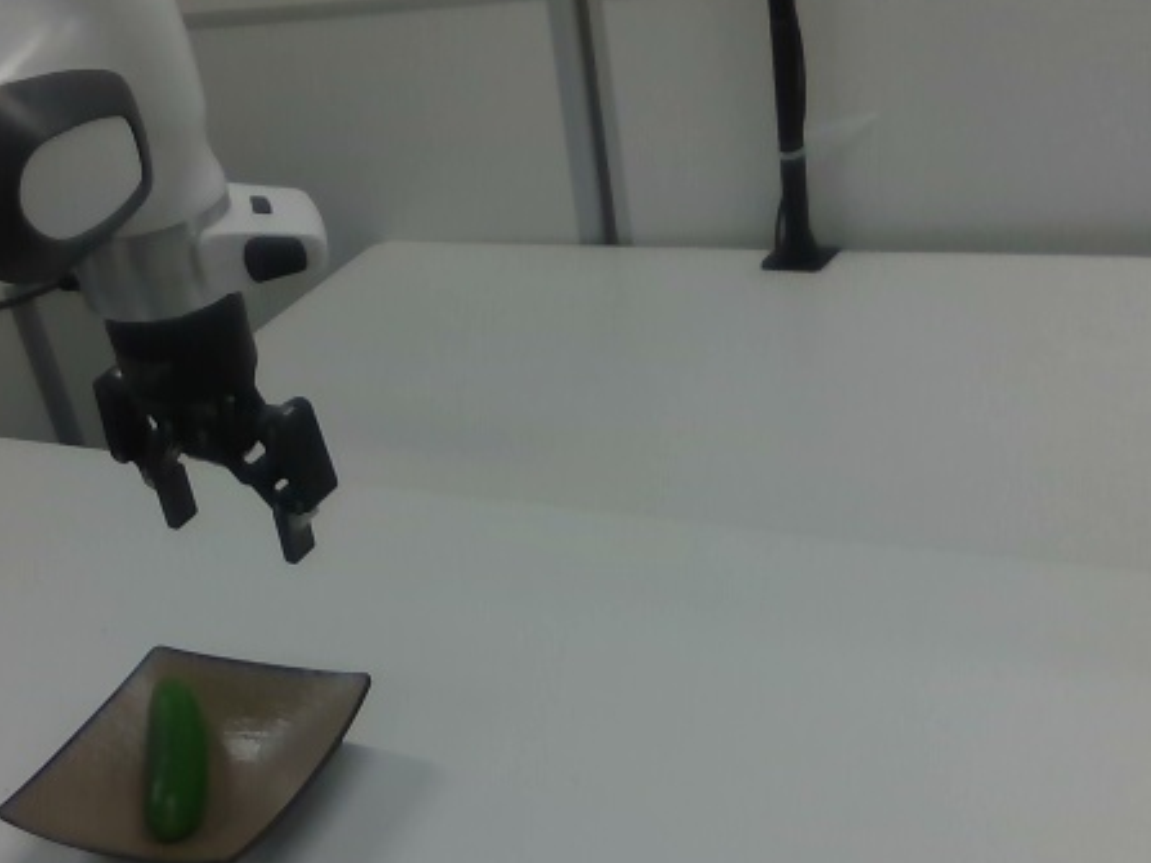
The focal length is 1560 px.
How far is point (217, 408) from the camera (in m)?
0.855
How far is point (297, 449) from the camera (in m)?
0.847
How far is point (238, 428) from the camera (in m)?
0.856
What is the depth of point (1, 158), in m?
0.668
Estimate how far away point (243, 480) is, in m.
0.871
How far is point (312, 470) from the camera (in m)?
0.872
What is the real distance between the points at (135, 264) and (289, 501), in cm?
16.3
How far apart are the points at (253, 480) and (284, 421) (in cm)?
4.7
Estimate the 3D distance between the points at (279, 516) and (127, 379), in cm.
11.3
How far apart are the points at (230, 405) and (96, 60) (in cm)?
20.2
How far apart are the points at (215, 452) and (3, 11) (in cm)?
26.0
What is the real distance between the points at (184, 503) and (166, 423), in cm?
8.7
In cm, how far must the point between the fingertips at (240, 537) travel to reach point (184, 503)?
4.5
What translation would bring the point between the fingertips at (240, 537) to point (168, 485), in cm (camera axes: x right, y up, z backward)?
-4.3, 3.1, -0.1
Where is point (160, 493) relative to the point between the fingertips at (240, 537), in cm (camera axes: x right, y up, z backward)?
-4.7, 2.6, 0.2
